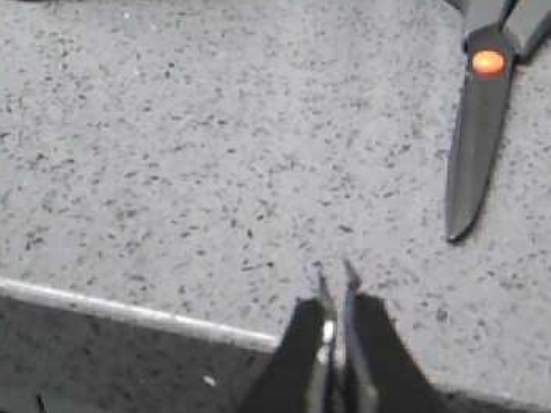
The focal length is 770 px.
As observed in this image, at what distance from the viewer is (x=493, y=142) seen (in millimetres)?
222

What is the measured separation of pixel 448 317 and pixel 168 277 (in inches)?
2.64

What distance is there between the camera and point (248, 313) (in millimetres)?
180

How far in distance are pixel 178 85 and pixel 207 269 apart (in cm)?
8.3

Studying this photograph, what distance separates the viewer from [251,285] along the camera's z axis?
187 mm

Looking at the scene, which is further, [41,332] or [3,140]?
[3,140]

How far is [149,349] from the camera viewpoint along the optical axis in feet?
0.61

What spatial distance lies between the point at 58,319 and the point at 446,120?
0.416 ft

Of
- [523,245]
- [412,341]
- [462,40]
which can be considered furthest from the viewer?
[462,40]

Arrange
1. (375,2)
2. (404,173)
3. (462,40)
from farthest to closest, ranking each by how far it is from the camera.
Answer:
1. (375,2)
2. (462,40)
3. (404,173)

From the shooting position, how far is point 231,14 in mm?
288

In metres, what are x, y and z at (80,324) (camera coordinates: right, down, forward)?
(-0.045, 0.027, 0.187)

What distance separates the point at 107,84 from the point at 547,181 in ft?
0.46

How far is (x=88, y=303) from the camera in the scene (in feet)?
0.61

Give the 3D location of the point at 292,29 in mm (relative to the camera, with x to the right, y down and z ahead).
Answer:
(6, -66, 281)

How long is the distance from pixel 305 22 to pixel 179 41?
0.157 feet

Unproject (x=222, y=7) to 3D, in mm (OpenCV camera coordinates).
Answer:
(-21, -77, 294)

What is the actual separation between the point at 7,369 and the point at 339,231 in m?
0.09

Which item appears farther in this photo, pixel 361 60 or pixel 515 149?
pixel 361 60

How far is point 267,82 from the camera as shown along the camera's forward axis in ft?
0.83

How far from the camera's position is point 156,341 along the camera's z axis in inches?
7.22

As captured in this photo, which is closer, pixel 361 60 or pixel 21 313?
pixel 21 313

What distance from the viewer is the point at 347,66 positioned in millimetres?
261
